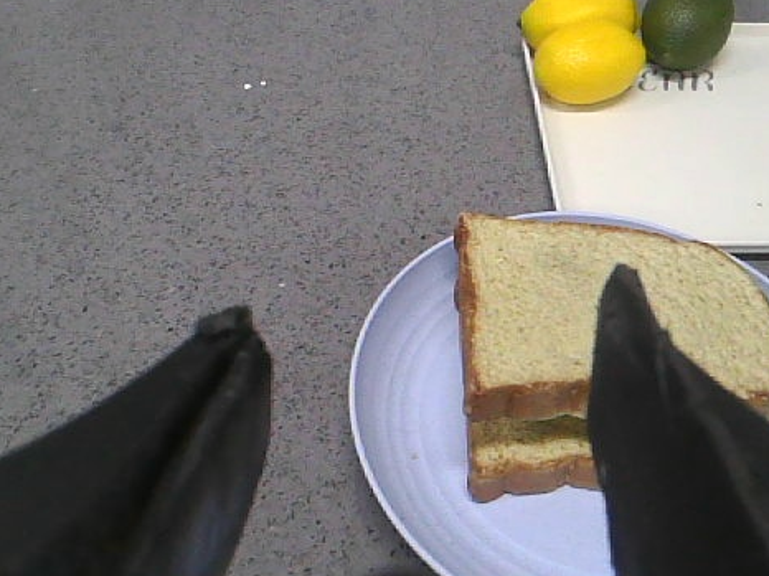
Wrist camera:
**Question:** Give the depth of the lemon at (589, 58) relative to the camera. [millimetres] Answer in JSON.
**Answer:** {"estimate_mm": 552}

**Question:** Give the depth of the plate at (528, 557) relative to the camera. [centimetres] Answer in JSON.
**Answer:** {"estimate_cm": 32.2}

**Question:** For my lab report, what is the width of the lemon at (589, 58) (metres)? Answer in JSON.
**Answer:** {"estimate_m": 0.077}

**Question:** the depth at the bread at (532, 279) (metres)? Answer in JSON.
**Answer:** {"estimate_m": 0.363}

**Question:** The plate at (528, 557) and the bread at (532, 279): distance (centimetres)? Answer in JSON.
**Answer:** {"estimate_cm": 11.2}

